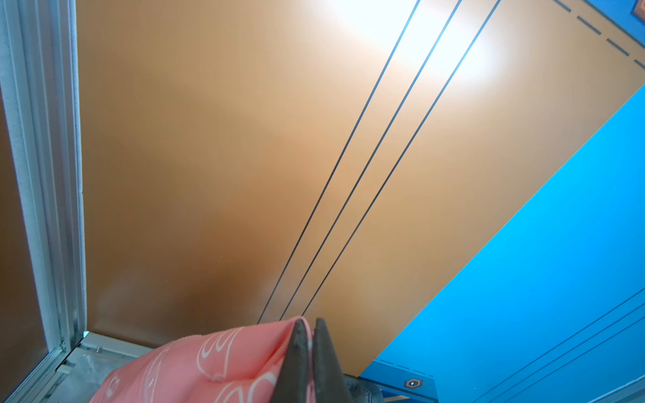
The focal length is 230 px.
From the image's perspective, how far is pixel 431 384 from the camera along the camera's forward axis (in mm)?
588

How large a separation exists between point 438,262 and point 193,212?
0.41m

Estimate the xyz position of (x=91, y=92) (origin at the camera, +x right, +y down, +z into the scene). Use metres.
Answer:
(-0.290, -0.127, 0.279)

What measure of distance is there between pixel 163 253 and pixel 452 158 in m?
0.47

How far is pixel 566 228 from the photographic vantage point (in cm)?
39.5

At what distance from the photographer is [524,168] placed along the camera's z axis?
328 mm

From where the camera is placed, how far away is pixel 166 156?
0.31 metres

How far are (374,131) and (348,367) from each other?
1.671ft

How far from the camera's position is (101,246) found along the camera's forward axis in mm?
375

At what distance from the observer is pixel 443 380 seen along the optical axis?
584 mm

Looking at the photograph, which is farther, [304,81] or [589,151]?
[589,151]

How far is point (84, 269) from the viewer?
1.299 feet

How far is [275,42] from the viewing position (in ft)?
0.85

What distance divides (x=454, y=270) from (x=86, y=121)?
1.932 feet

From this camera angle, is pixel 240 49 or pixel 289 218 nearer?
pixel 240 49

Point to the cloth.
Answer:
(209,366)

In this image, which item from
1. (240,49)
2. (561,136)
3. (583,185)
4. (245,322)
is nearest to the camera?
(240,49)

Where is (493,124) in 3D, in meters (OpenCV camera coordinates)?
(0.214, -0.091, 0.300)
